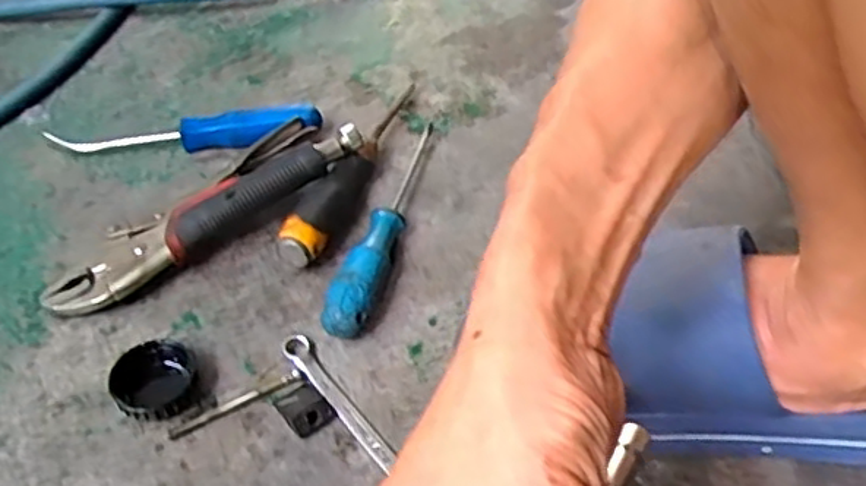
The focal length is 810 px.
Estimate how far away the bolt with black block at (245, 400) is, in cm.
43.5
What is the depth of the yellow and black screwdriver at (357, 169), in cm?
56.4
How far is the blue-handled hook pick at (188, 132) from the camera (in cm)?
59.0
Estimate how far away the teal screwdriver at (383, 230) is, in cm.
52.8
